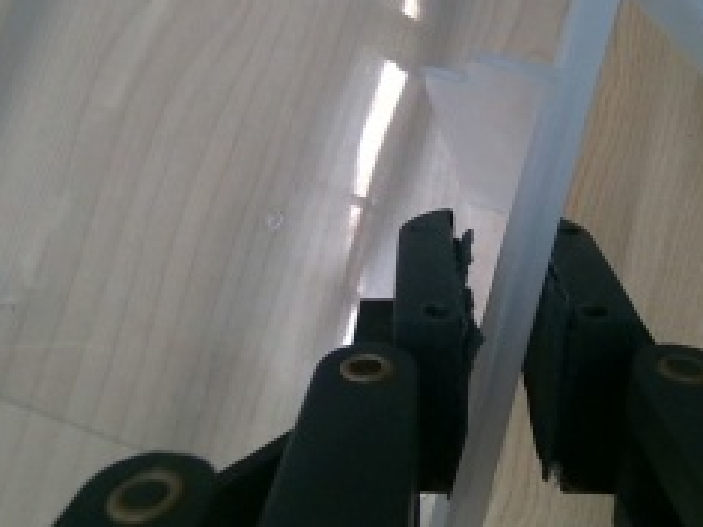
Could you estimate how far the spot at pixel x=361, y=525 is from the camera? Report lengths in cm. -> 5.4
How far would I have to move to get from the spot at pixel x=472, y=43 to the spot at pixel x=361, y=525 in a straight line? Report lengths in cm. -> 16.1
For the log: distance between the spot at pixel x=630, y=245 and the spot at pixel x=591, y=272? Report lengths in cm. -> 9.6
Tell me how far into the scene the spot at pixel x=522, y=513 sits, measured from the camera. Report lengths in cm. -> 16.9
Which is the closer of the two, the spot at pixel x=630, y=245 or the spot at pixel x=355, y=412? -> spot at pixel x=355, y=412
